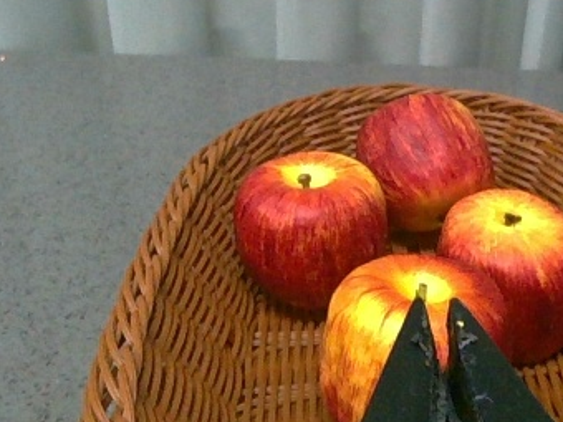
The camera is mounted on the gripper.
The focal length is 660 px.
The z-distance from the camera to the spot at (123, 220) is 0.42 m.
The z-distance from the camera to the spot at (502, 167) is 0.38 m.
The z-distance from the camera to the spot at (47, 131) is 0.53 m.
